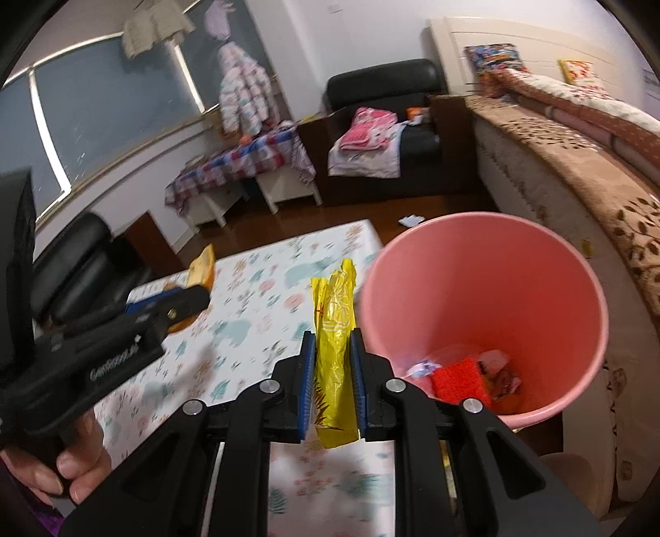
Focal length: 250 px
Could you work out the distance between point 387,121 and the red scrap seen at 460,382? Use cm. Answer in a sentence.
Measured point to point, point 387,121 and the red scrap seen at 460,382 are 136.7 centimetres apart.
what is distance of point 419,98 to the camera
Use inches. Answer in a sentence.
Looking through the camera, point 419,98 is about 49.6 inches away.
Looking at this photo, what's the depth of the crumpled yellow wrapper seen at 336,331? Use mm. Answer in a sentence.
From the lens, the crumpled yellow wrapper seen at 336,331 is about 116 millimetres away.
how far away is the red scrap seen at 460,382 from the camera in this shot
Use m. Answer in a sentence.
In camera coordinates, the red scrap seen at 460,382 has a depth of 0.243 metres.
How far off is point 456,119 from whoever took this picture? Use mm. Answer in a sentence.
Point 456,119 lies at roughly 942 millimetres from the camera.
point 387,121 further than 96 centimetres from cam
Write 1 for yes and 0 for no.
1
